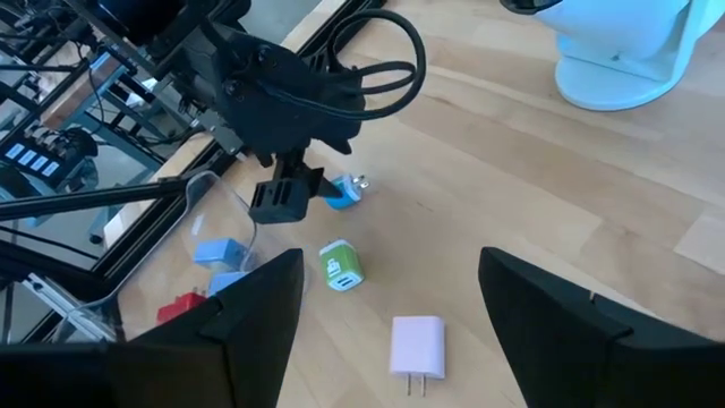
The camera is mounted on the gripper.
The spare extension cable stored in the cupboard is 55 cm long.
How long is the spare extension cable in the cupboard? 55 cm
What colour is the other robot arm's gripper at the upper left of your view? The other robot arm's gripper is black.
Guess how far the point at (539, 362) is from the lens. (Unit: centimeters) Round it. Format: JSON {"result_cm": 8}
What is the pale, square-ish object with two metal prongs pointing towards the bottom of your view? A plug-in power adapter
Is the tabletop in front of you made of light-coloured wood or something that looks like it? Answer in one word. Yes
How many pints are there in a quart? Two pints
